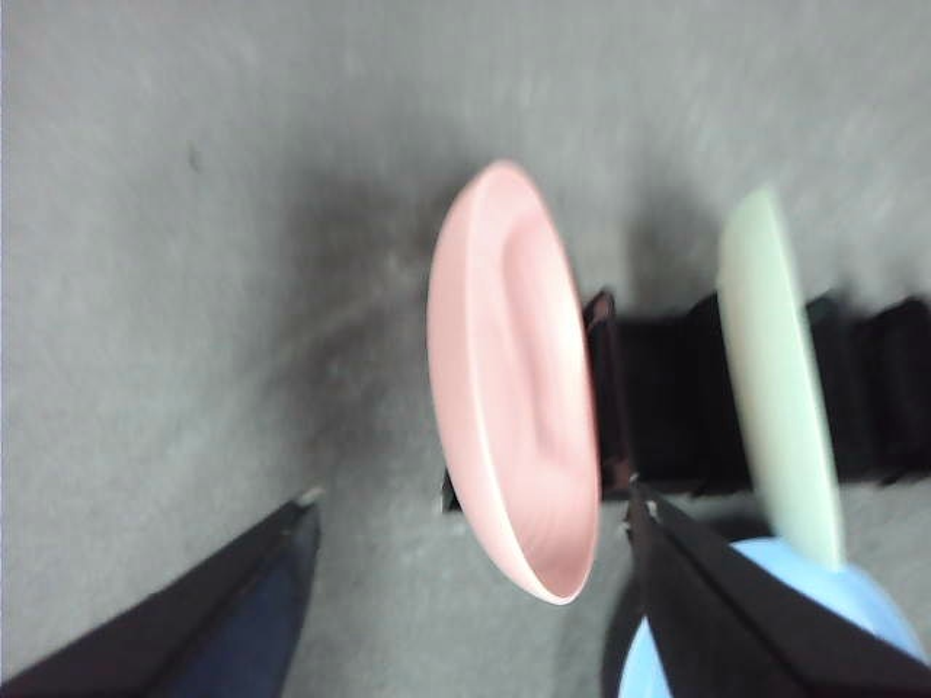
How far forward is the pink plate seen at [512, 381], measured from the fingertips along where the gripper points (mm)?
231
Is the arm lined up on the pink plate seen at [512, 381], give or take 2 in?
no
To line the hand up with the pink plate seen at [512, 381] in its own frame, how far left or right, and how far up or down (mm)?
right by 19; down by 73
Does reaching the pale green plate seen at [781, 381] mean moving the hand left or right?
right
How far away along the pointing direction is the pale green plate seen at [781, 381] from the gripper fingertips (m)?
0.139
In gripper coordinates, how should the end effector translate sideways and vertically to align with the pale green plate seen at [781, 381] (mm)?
right by 121; down by 34
